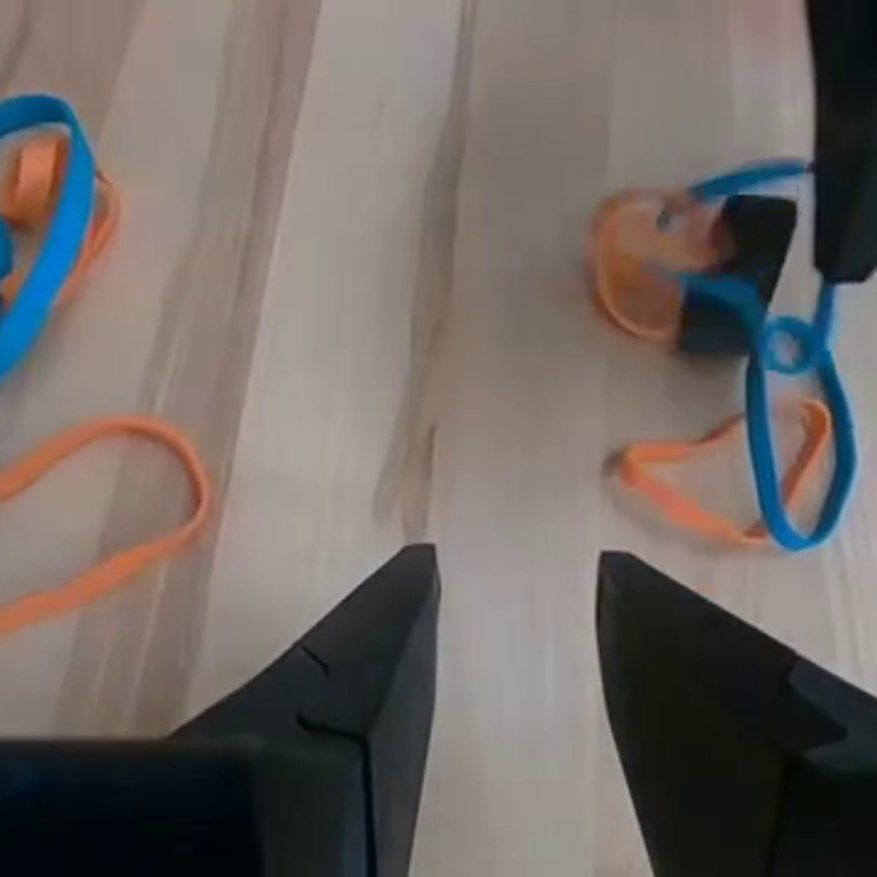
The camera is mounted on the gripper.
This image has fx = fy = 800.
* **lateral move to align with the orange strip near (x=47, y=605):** 0.09 m left.
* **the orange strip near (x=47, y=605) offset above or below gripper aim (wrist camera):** 0.03 m down.
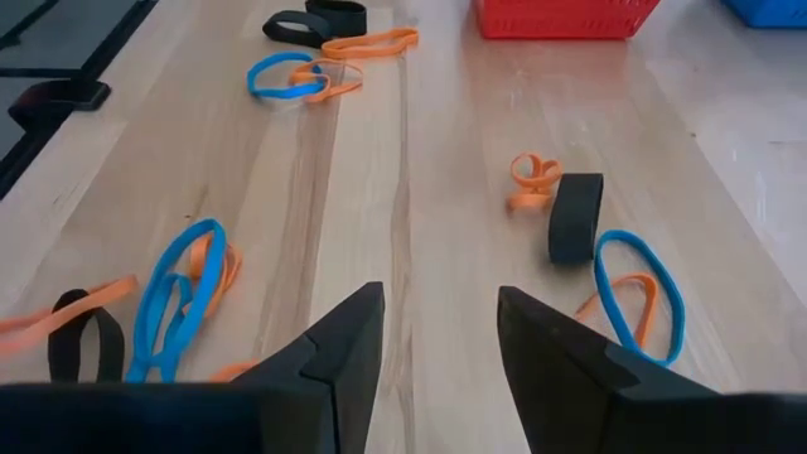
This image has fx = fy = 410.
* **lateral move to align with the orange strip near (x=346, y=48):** 0.06 m left.
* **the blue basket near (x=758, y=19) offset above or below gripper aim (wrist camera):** 0.10 m up.
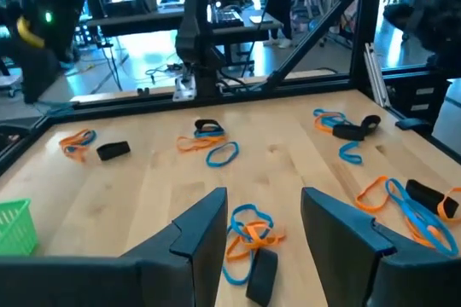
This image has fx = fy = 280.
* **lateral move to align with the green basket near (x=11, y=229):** 0.25 m left.
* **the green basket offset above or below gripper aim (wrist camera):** 0.11 m down.
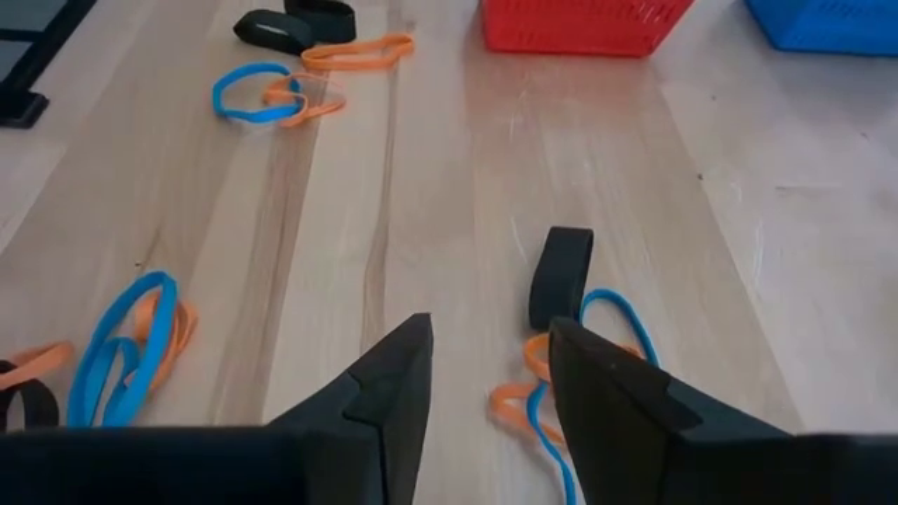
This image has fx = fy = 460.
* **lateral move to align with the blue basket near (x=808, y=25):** 0.26 m right.
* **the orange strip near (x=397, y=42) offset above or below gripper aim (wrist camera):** 0.08 m up.
